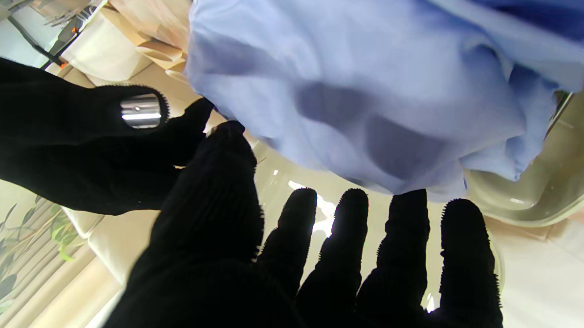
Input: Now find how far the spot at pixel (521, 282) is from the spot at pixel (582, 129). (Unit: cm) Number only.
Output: 15.8
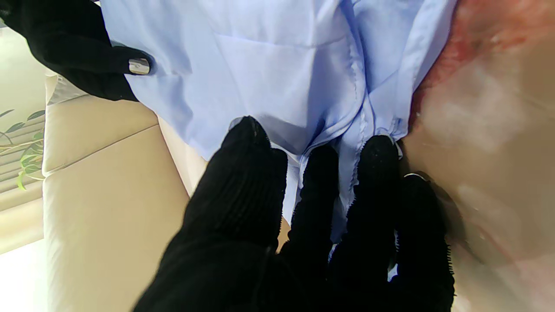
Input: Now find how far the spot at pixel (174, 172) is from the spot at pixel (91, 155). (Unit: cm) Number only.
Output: 17.9
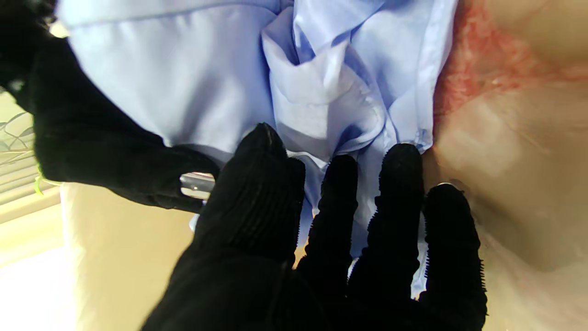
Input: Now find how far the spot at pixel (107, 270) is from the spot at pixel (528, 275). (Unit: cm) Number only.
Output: 48.1
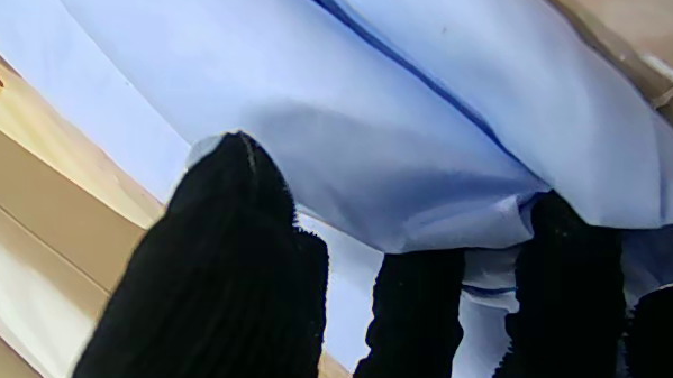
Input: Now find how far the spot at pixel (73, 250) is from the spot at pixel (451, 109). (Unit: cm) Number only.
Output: 49.2
